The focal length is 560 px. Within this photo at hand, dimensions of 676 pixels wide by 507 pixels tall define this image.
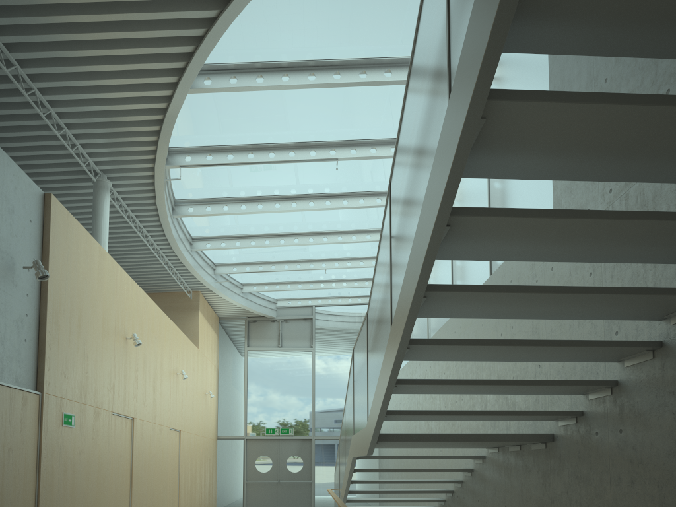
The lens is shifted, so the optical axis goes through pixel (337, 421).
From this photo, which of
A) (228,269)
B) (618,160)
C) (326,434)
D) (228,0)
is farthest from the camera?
(326,434)

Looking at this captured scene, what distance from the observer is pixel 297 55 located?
20.7ft

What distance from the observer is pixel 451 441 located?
4676 millimetres

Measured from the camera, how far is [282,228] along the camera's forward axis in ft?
37.0

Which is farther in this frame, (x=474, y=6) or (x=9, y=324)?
(x=9, y=324)

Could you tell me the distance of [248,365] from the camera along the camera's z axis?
54.1 ft

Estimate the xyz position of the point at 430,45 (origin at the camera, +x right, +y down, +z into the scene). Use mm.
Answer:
(392, -1587, 2370)

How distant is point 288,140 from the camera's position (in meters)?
8.04

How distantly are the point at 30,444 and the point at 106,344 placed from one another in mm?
2297

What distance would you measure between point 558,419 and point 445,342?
1.82m

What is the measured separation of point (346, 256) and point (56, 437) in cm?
894

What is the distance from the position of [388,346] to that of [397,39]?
4633mm

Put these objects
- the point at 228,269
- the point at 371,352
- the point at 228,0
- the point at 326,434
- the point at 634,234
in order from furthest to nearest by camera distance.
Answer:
1. the point at 326,434
2. the point at 228,269
3. the point at 228,0
4. the point at 371,352
5. the point at 634,234

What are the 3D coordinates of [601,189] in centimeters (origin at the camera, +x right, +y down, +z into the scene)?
(185, -164, 395)

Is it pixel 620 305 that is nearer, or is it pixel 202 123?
pixel 620 305

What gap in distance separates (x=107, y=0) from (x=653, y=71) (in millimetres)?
4361

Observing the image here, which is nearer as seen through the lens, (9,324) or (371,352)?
(371,352)

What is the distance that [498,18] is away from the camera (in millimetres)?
1497

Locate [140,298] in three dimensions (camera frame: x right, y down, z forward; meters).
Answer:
(-3.10, -1.92, 8.79)

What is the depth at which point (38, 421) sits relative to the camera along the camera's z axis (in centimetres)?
556

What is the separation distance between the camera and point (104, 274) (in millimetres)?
7258

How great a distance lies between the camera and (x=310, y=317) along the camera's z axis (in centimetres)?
1667

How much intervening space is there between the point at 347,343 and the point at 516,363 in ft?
37.3
